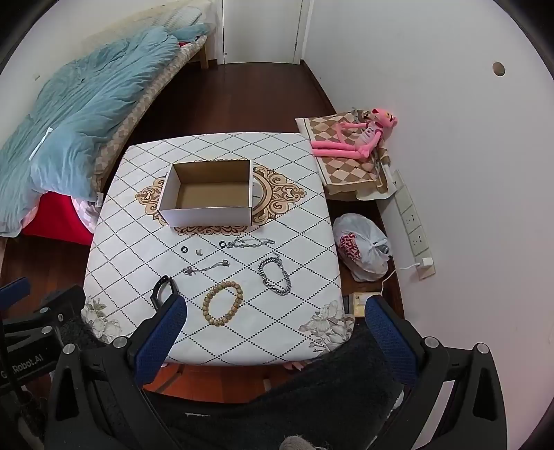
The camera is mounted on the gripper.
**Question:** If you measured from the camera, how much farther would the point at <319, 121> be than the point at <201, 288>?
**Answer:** 56.6 centimetres

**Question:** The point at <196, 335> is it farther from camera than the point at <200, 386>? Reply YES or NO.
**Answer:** NO

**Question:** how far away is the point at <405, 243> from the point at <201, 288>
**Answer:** 75.0 centimetres

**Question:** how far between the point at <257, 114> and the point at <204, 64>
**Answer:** 124.8 centimetres

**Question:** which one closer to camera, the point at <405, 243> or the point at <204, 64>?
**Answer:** the point at <405, 243>

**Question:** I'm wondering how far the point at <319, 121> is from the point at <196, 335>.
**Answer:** 102.4 centimetres

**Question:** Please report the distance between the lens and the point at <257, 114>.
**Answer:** 132.5 centimetres

